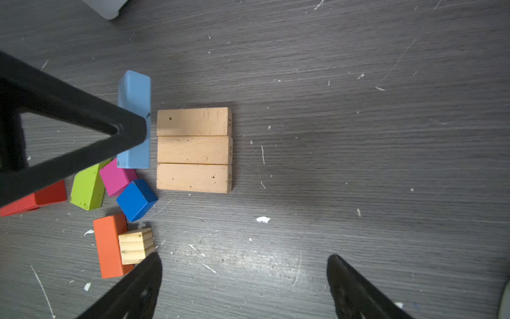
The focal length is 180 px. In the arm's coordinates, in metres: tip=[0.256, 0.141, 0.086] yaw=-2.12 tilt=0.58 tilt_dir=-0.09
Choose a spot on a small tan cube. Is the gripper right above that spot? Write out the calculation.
Small tan cube: at (135, 240)
Spot straight below the gripper: (266, 221)
Gap right in the image ≈ -0.134 m
Gap up in the image ≈ -0.024 m
Image right, in the arm's axes = (cos(yaw), sin(yaw)) = (cos(-2.12), sin(-2.12)) = (-0.522, -0.853)
Image up, in the arm's axes = (-sin(yaw), cos(yaw)) = (0.853, -0.522)
Move = gap right × image right + gap up × image up = -0.134 × (-0.522, -0.853) + (-0.024) × (0.853, -0.522) = (0.049, 0.127) m
New position = tip + move = (0.256, 0.141) + (0.049, 0.127) = (0.305, 0.268) m
Distance to move = √(0.049² + 0.127²) = 0.136 m
Lined up (within 0.02 m)? 0.136 ≥ 0.02, so no
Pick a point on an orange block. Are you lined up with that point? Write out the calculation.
Orange block: at (110, 226)
Spot straight below the gripper: (266, 221)
Gap right in the image ≈ -0.163 m
Gap up in the image ≈ -0.011 m
Image right, in the arm's axes = (cos(yaw), sin(yaw)) = (cos(-2.12), sin(-2.12)) = (-0.522, -0.853)
Image up, in the arm's axes = (-sin(yaw), cos(yaw)) = (0.853, -0.522)
Move = gap right × image right + gap up × image up = -0.163 × (-0.522, -0.853) + (-0.011) × (0.853, -0.522) = (0.076, 0.145) m
New position = tip + move = (0.256, 0.141) + (0.076, 0.145) = (0.332, 0.286) m
Distance to move = √(0.076² + 0.145²) = 0.164 m
Lined up (within 0.02 m)? 0.164 ≥ 0.02, so no
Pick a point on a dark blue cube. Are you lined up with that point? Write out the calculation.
Dark blue cube: at (137, 200)
Spot straight below the gripper: (266, 221)
Gap right in the image ≈ -0.130 m
Gap up in the image ≈ 0.017 m
Image right, in the arm's axes = (cos(yaw), sin(yaw)) = (cos(-2.12), sin(-2.12)) = (-0.522, -0.853)
Image up, in the arm's axes = (-sin(yaw), cos(yaw)) = (0.853, -0.522)
Move = gap right × image right + gap up × image up = -0.130 × (-0.522, -0.853) + 0.017 × (0.853, -0.522) = (0.082, 0.102) m
New position = tip + move = (0.256, 0.141) + (0.082, 0.102) = (0.338, 0.243) m
Distance to move = √(0.082² + 0.102²) = 0.131 m
Lined up (within 0.02 m)? 0.131 ≥ 0.02, so no
